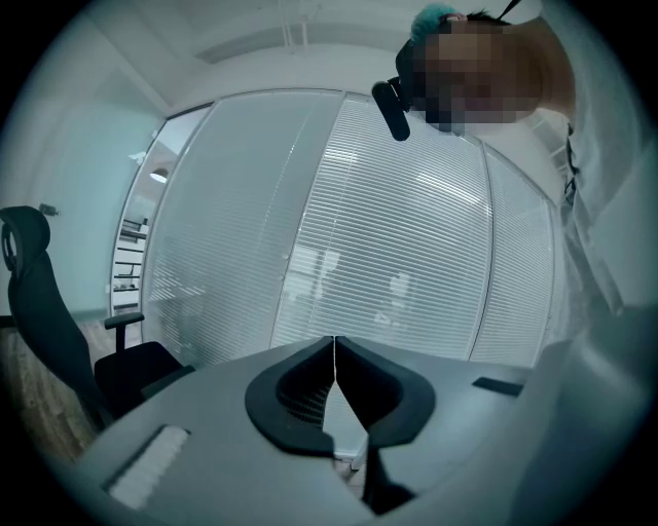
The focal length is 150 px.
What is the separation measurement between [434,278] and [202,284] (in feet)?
3.835

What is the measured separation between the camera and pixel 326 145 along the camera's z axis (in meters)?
0.720

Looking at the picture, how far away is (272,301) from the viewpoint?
661mm

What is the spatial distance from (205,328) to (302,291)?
59.6cm

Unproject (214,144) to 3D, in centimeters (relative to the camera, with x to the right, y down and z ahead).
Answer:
(-76.7, -77.4, 72.3)

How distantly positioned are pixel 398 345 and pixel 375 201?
0.683 metres

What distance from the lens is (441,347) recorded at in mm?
624

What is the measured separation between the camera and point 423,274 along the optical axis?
65.6 centimetres

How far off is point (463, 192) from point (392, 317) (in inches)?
31.92

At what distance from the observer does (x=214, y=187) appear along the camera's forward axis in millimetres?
708

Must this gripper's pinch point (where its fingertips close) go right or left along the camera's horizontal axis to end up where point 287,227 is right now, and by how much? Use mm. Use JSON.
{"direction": "left", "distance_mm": 209}

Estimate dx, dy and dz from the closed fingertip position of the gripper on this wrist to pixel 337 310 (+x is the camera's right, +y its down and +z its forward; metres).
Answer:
(0.020, 0.160, 0.542)

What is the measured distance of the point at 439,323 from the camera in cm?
63.5

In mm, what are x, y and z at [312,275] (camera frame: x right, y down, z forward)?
(-83, 61, 667)

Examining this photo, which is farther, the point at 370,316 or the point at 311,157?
the point at 311,157

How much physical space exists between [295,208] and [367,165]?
0.425m

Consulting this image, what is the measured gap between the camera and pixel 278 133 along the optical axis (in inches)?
28.76

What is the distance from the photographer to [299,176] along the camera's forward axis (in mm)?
708

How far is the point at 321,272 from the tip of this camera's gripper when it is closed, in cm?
56.0

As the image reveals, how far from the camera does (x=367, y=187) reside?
69.5cm

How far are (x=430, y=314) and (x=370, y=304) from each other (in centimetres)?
30.4

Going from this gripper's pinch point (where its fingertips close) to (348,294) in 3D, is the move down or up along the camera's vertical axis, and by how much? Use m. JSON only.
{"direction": "down", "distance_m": 0.088}

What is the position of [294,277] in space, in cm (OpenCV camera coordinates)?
(-16.1, 7.1, 66.8)
